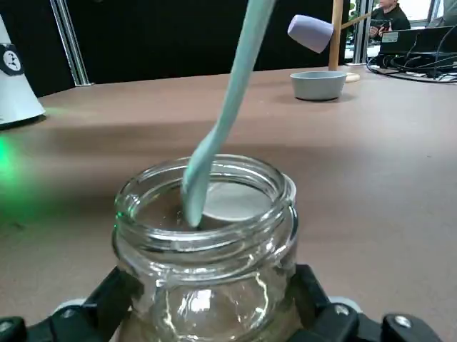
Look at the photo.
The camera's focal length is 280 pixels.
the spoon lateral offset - 11 mm to the left
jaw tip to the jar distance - 41 mm
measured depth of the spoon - 160 mm
